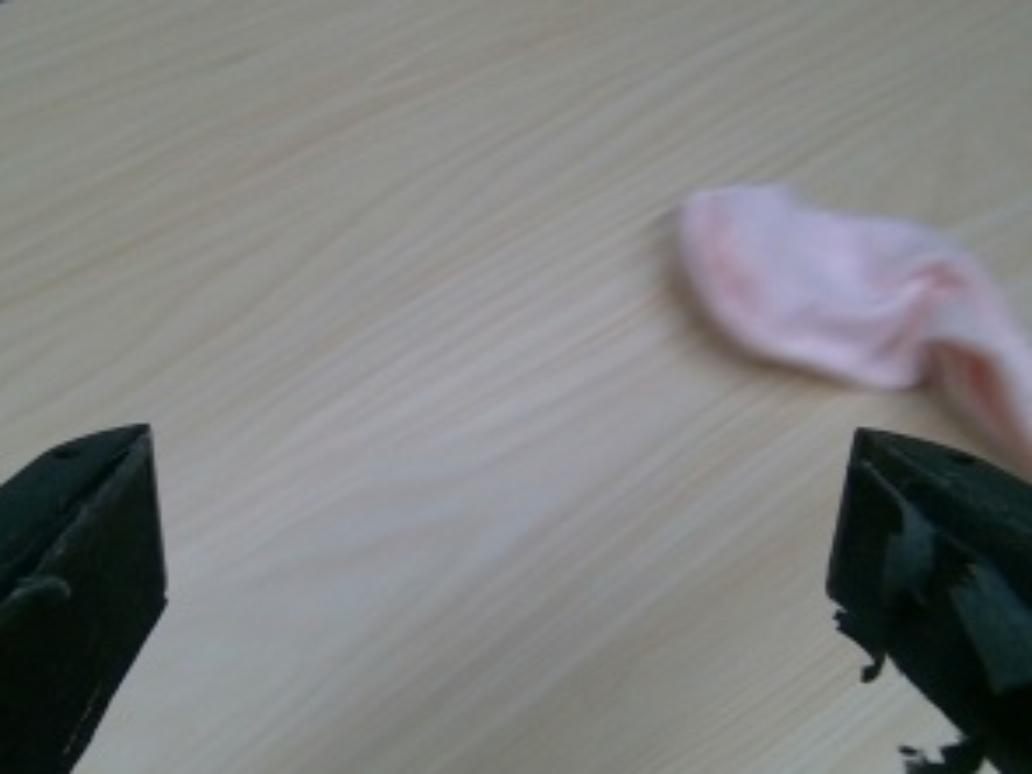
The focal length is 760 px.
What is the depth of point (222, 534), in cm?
22.8
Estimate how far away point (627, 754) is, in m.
0.19
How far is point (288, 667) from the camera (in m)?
0.21
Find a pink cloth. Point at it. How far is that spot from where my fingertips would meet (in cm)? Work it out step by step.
Where the fingertips would meet: at (495, 471), depth ≈ 11.4 cm
Pink cloth: at (844, 295), depth ≈ 24.7 cm
Ahead = object depth - fingertip depth = 24.7 - 11.4 = 13.3 cm
Right of the fingertips ≈ 12.6 cm
Down from the fingertips ≈ -4.8 cm
Straight-line distance = sqrt(ahead^2 + right^2 + down^2) = sqrt(13.3^2 + 12.6^2 + (-4.8)^2) = 18.9 cm
